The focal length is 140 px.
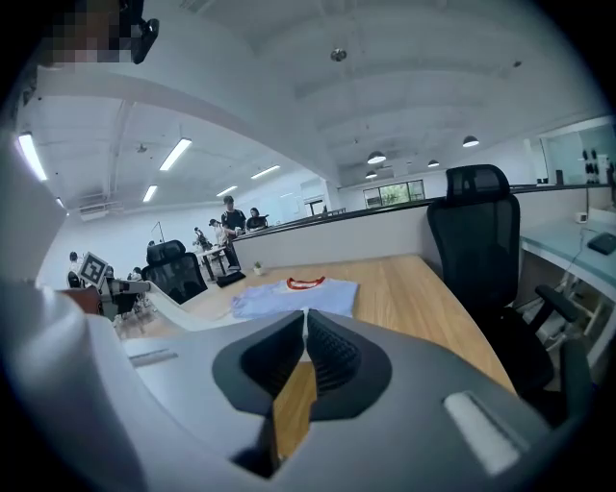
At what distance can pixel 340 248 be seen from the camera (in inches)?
32.25

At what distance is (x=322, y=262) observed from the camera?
878 mm

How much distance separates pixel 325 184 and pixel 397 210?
4.746 metres

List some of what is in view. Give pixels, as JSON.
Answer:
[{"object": "black office chair", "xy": [476, 250]}]

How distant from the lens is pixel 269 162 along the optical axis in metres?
4.888

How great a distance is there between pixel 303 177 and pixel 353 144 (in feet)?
7.098

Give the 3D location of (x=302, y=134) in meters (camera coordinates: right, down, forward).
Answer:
(-0.122, -2.249, 2.688)

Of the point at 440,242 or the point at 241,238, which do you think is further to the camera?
the point at 241,238

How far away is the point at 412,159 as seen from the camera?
16.977 feet

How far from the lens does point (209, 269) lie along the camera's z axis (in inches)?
136.49

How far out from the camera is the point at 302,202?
5.454 meters

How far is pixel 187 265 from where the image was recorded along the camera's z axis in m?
1.083

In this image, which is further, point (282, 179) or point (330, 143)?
point (282, 179)

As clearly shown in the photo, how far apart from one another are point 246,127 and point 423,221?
1809 millimetres

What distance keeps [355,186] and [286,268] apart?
19.471ft

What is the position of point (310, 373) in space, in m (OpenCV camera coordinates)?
(0.004, 0.271, 0.234)

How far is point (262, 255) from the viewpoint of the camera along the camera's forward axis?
1027 mm

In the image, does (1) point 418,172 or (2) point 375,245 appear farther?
(1) point 418,172
